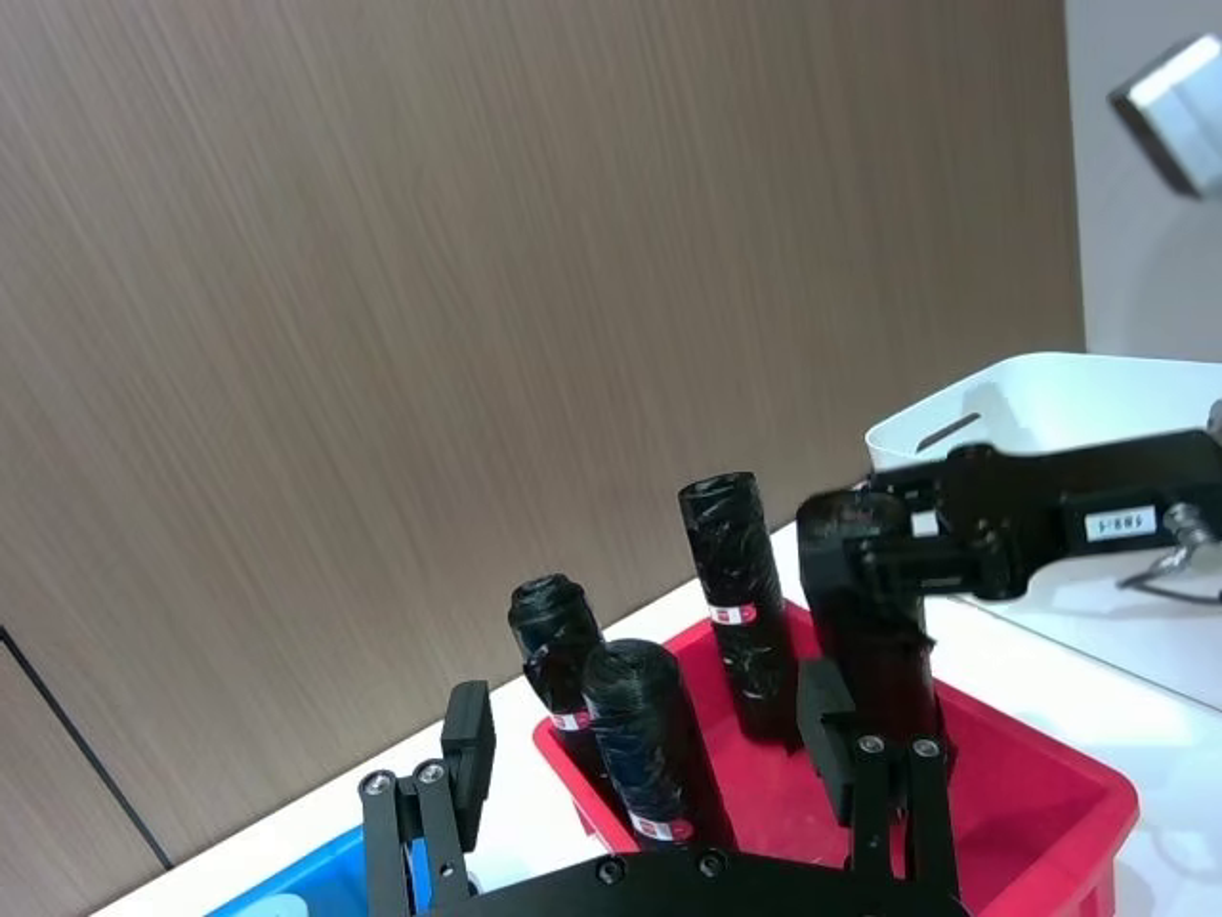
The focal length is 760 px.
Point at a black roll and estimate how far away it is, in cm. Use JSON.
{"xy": [646, 726], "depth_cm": 29.1}
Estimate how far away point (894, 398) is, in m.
0.740
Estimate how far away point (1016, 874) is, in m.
0.338
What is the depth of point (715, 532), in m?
0.419
